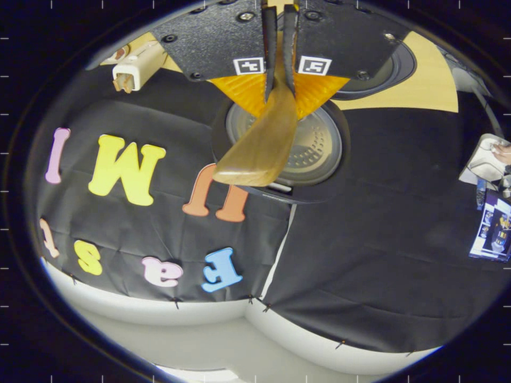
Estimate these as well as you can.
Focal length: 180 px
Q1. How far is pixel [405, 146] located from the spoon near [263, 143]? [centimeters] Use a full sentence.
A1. Going straight from pixel [405, 146] to the spoon near [263, 143] covers 104.8 centimetres.

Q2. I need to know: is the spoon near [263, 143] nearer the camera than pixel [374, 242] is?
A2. Yep.

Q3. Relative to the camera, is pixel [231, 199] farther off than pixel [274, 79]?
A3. Yep.

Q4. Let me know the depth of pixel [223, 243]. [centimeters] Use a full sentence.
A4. From the look of it, pixel [223, 243] is 89.9 centimetres from the camera.

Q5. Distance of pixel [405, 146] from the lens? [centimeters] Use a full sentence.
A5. The camera sees pixel [405, 146] at a depth of 66.1 centimetres.

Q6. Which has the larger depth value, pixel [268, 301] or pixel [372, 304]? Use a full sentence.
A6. Between pixel [372, 304] and pixel [268, 301], the one that lies farther from the camera is pixel [268, 301].

